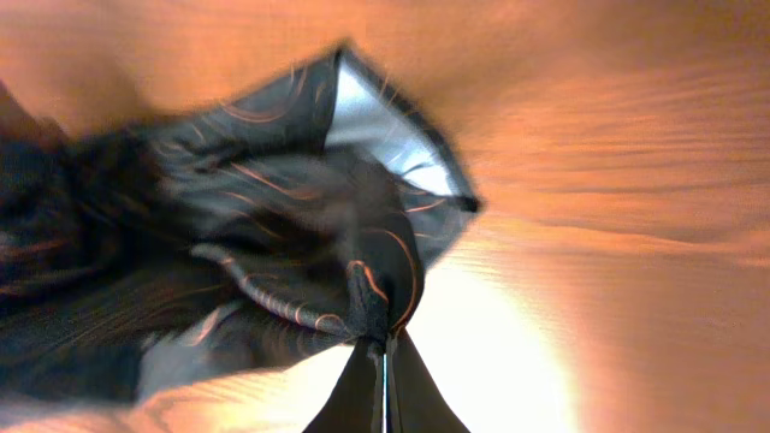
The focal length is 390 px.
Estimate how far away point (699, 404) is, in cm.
29.3
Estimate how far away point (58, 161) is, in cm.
42.7
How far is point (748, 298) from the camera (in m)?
0.280
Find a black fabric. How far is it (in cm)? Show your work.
Pixel: (218, 245)
Opposite edges: (194, 116), (251, 368)
Span in pixels = sqrt((251 - 194)^2 + (368 - 116)^2) = 258 px
Real span ≈ 25.3 cm
Depth = focal length * real span / span in pixels = 390 * 25.3 / 258 = 38.2 cm
